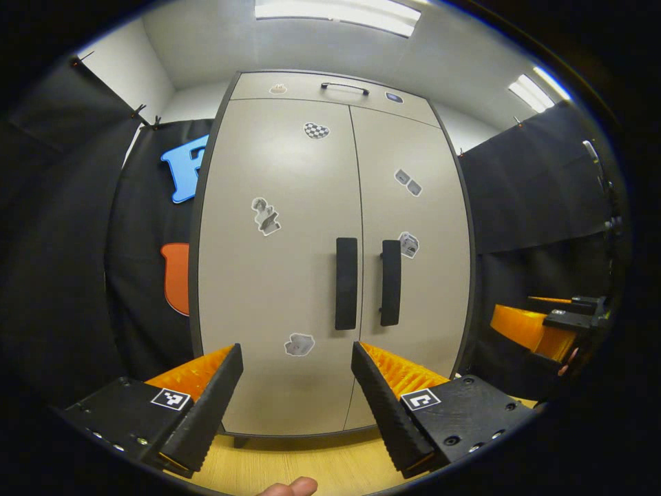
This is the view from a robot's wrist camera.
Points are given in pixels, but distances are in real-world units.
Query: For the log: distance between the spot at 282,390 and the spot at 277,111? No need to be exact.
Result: approx. 0.56m
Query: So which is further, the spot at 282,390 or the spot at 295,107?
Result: the spot at 295,107
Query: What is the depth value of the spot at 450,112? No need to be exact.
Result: approx. 1.19m
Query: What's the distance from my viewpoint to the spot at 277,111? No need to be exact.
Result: approx. 0.33m
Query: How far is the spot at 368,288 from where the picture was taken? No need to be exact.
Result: approx. 0.34m
